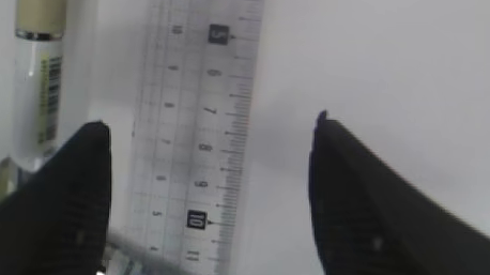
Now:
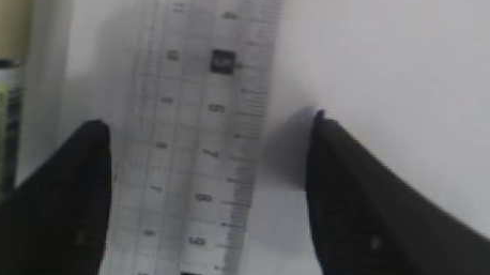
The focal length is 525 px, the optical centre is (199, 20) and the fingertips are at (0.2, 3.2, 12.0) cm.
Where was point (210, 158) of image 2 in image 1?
[210, 114]
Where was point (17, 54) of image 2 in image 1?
[56, 29]
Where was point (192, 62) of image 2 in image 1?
[193, 35]
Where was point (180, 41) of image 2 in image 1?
[183, 18]
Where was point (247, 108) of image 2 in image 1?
[240, 72]
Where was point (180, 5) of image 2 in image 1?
out of view
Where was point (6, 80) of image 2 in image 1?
[48, 50]
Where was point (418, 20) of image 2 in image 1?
out of view
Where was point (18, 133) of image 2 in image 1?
[58, 94]
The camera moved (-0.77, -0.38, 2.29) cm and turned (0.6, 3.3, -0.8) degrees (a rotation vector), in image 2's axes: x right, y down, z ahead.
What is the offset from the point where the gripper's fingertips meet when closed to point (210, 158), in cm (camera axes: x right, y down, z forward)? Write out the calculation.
Match in image 1: (210, 114)
Lens distortion: small
With the camera's turn undone = (210, 114) rotated by (-0.6, -3.3, 0.8) degrees = (178, 120)
Shift in y = 120 - 158 = -38 px
Pixels from centre = 120 - 20 = 100 px
Depth = (focal length * move down - pixels from centre * move ahead) / shift = (525 * (-0.38) - 100 * 2.29) / (-38) = (-199.5 - 229) / (-38) = -428.5 / (-38) = 11.3 cm
Right of the camera = (x - centre x) * depth / focal length = (210 - 199) * 11.3 / 525 = 0.2 cm
Down from the camera = (y - centre y) * depth / focal length = (158 - 20) * 11.3 / 525 = 3.0 cm
From the fingertips = (right, down, depth) - fingertips = (0.2, 3.0, 11.3) - (0.2, 3.2, 12.0) = (0.0, -0.2, -0.7) cm
Would the fingertips close on that exact spot? yes
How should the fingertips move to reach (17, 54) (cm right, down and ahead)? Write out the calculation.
Match in image 1: (56, 29)
Lens distortion: small
With the camera's turn undone = (56, 29) rotated by (-0.6, -3.3, 0.8) degrees = (23, 32)
Shift in y = 32 - 54 = -22 px
Pixels from centre = 32 - 20 = 12 px
Depth = (focal length * move down - pixels from centre * move ahead) / shift = (525 * (-0.38) - 12 * 2.29) / (-22) = (-199.5 - 27.48) / (-22) = -226.98 / (-22) = 10.3 cm
Right of the camera = (x - centre x) * depth / focal length = (17 - 199) * 10.3 / 525 = -3.6 cm
Down from the camera = (y - centre y) * depth / focal length = (54 - 20) * 10.3 / 525 = 0.7 cm
From the fingertips = (right, down, depth) - fingertips = (-3.6, 0.7, 10.3) - (0.2, 3.2, 12.0) = (-3.8, -2.5, -1.7) cm
Would the fingertips close on that exact spot? no
